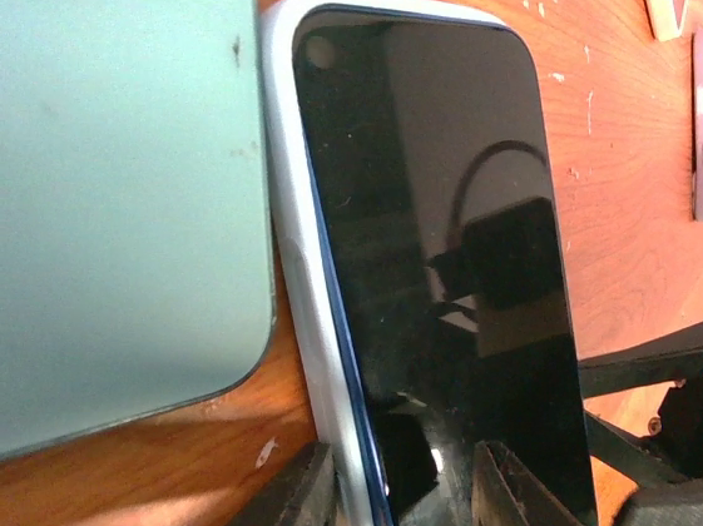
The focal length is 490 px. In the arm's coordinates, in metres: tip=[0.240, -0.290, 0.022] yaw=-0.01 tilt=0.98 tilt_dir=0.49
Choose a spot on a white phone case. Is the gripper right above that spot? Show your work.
White phone case: at (295, 306)
Going straight down, the gripper lands at: (403, 472)
Gap right in the picture ≈ -0.017 m
Gap up in the picture ≈ 0.033 m
Picture right, in the arm's axes = (cos(yaw), sin(yaw)) = (cos(-0.01), sin(-0.01)) = (1.000, -0.010)
Picture up, in the arm's axes = (-sin(yaw), cos(yaw)) = (0.010, 1.000)
Move = gap right * picture right + gap up * picture up = -0.017 * (1.000, -0.010) + 0.033 * (0.010, 1.000) = (-0.017, 0.033) m
New position = tip + move = (0.240, -0.290) + (-0.017, 0.033) = (0.223, -0.257) m
Length of the move = sqrt((-0.017)^2 + 0.033^2) = 0.037 m
Lined up (within 0.02 m)? 0.037 >= 0.02, so no
